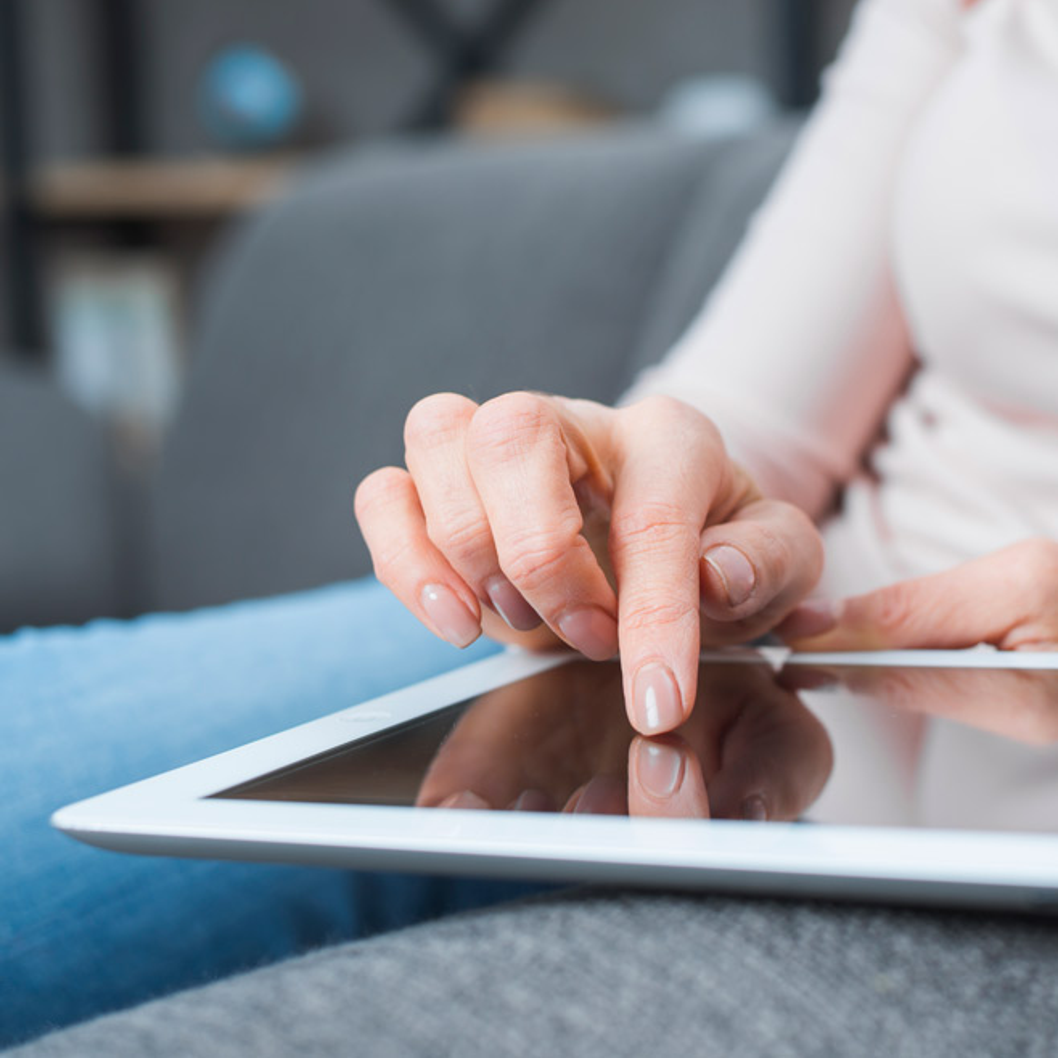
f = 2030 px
**How much is the width of the blue object on shelf, in mm? Roughly is fine. Spell it out.**
Ninety-six millimetres

